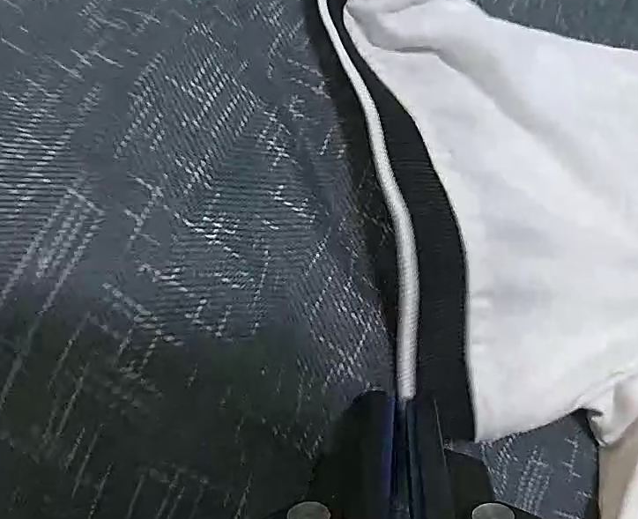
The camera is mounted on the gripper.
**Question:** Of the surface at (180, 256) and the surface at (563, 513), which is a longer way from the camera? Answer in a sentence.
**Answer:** Between the surface at (180, 256) and the surface at (563, 513), the more distant from the lens is the surface at (563, 513).

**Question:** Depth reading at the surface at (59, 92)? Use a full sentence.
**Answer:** The camera's distance to the surface at (59, 92) comes out to 11.7 cm.

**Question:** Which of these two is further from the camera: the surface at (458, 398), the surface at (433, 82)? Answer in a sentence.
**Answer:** For the surface at (458, 398) versus the surface at (433, 82), the deeper object is the surface at (433, 82).

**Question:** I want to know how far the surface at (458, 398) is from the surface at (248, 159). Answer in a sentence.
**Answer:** The distance from the surface at (458, 398) to the surface at (248, 159) is 8.1 cm.

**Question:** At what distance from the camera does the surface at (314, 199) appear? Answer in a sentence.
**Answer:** The estimated depth of the surface at (314, 199) from the camera is 13.8 cm.

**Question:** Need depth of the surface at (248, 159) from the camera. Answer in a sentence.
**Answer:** The camera is separated from the surface at (248, 159) by 13.3 cm.

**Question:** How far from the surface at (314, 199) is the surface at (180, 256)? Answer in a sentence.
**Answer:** A string stretched from the surface at (180, 256) to the surface at (314, 199) would measure 3.8 cm.

